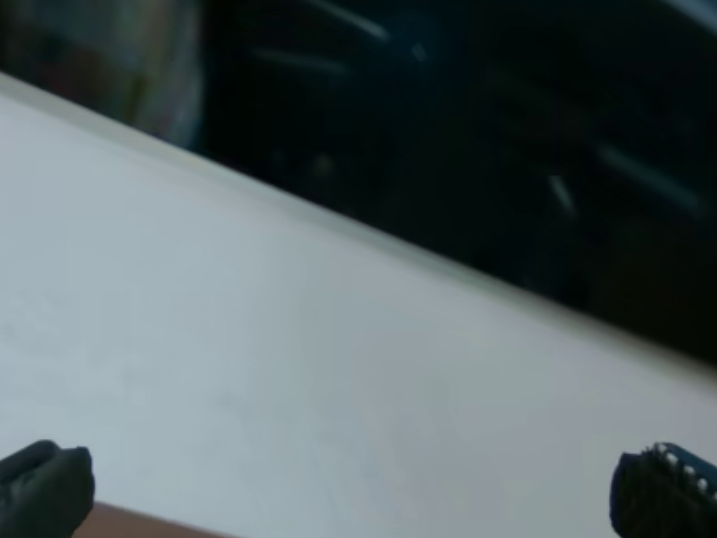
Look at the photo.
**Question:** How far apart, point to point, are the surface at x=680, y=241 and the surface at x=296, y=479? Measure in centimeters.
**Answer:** 61.0

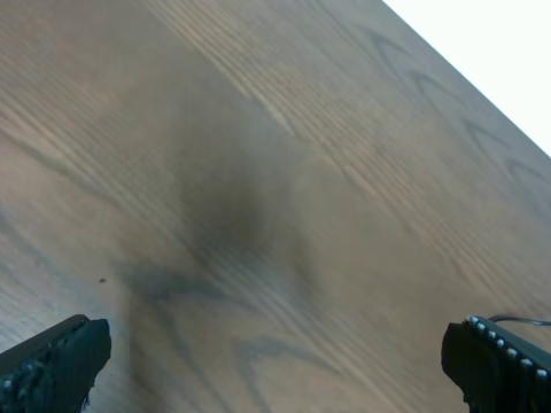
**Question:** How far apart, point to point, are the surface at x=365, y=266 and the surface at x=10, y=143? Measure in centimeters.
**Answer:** 33.1

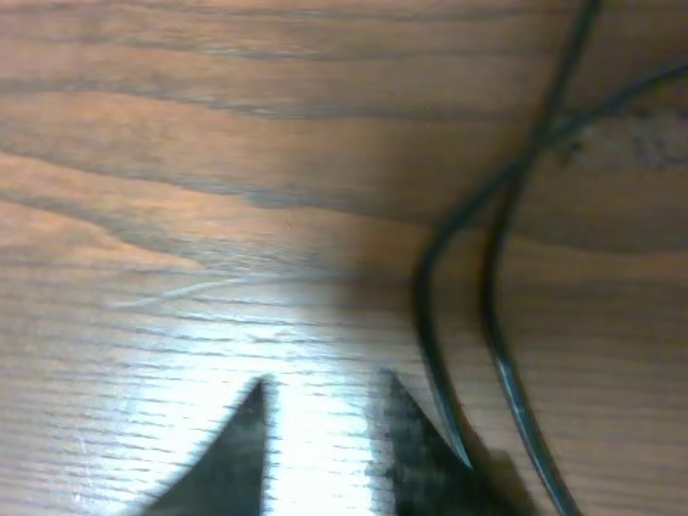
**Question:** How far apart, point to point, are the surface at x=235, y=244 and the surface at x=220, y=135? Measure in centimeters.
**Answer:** 3.3

